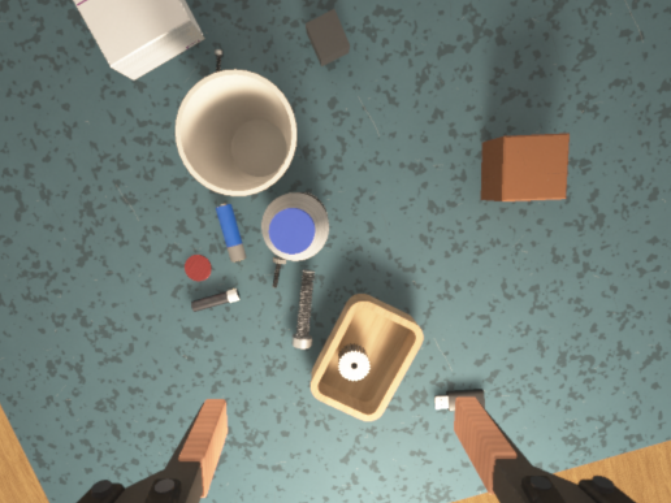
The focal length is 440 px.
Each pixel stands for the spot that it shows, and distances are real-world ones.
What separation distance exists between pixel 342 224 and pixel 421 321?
0.117 m

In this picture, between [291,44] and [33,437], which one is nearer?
[291,44]

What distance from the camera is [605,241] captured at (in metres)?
0.403

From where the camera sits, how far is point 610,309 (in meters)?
0.413

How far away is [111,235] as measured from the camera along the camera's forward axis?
39.0cm

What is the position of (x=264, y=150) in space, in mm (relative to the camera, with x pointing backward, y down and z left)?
(-379, -88, 62)

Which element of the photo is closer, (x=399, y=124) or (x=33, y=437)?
(x=399, y=124)

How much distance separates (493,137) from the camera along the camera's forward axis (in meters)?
0.388

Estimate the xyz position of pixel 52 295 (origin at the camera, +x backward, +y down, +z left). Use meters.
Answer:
(-0.396, 0.041, 0.265)

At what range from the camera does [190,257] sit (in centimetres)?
39.3

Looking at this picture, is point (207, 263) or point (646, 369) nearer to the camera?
point (207, 263)

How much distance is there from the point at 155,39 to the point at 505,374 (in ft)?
1.363

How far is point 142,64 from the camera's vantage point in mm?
353

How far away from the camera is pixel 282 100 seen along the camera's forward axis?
0.277 metres

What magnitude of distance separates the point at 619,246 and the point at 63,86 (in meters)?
0.509

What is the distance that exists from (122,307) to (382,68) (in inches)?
12.49

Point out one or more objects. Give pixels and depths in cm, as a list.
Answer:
- cup (236,133): 37.7 cm
- gear (353,361): 38.9 cm
- tray (380,348): 40.9 cm
- bottle (295,225): 28.3 cm
- bolt (304,311): 39.1 cm
- battery (230,232): 37.9 cm

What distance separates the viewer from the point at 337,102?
0.380m
